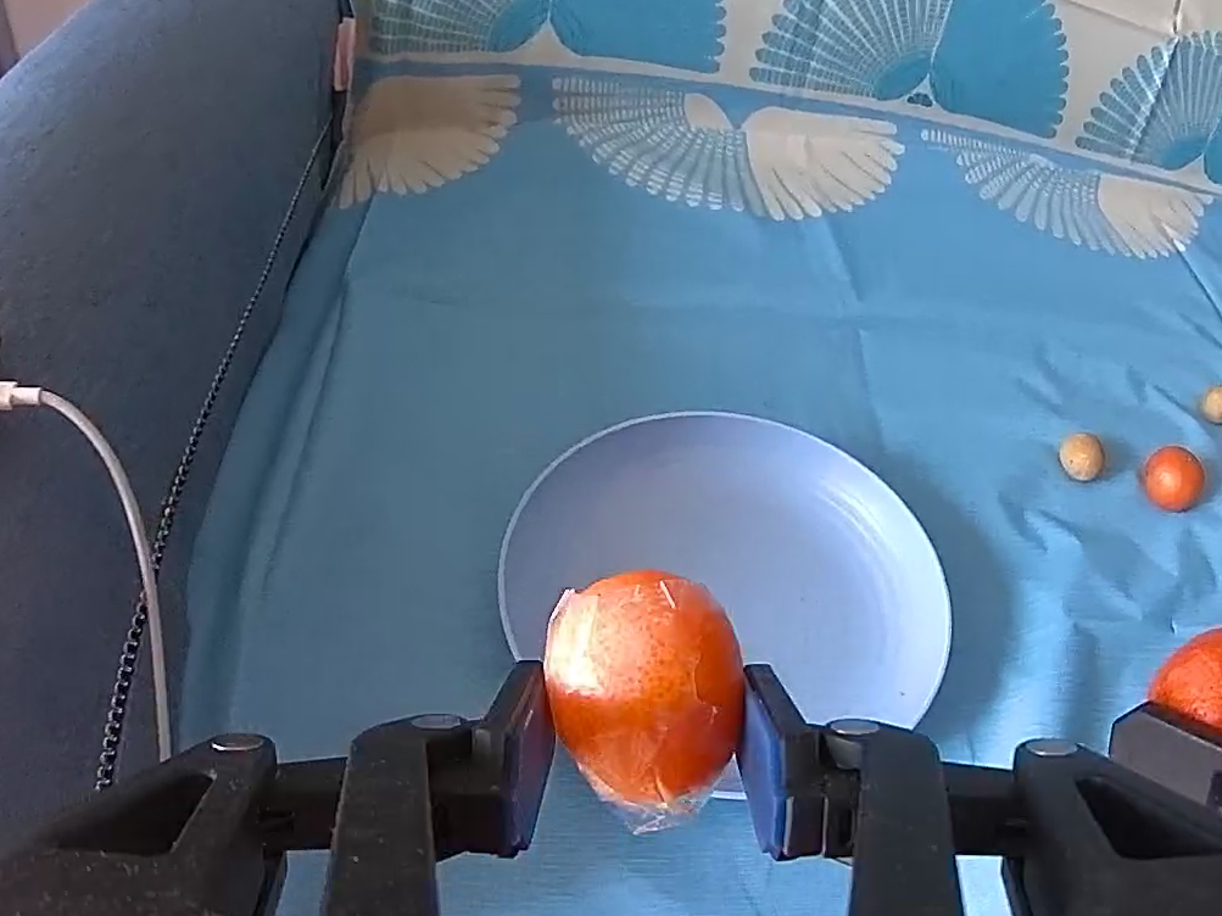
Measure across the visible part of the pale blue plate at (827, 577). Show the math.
Physical span ≈ 19.6 cm
Opposite edges: (516, 511), (949, 606)
Apparent span = sqrt((949 - 516)^2 + (606 - 511)^2) = 443 px
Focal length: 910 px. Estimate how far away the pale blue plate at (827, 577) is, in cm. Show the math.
Depth = focal length * physical span / apparent span = 910 * 19.6 / 443 = 40.3 cm
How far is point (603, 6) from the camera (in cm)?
60.8
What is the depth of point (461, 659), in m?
0.360
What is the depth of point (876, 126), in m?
0.668
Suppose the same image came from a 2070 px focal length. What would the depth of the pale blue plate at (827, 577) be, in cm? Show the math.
Depth = focal length * physical span / apparent span = 2070 * 19.6 / 443 = 91.6 cm
